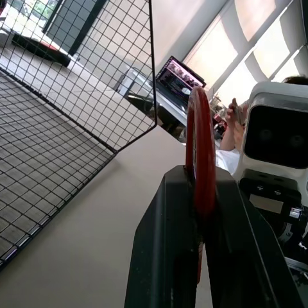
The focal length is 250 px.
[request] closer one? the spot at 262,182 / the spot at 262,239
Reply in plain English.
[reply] Comparing how far the spot at 262,182 and the spot at 262,239 are from the camera, the nearer is the spot at 262,239.
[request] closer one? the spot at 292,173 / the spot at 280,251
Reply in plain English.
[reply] Comparing how far the spot at 292,173 and the spot at 280,251 are from the camera, the nearer is the spot at 280,251.
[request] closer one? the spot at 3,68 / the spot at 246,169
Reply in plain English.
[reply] Comparing how far the spot at 3,68 and the spot at 246,169 are from the camera, the nearer is the spot at 246,169.
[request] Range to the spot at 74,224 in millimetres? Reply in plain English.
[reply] The z-distance from the camera to the spot at 74,224 is 214 mm.
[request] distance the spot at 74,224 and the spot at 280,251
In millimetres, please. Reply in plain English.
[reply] Going straight from the spot at 74,224 to the spot at 280,251 covers 186 mm.
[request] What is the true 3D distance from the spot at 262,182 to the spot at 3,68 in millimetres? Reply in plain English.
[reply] The actual distance between the spot at 262,182 and the spot at 3,68 is close to 378 mm.
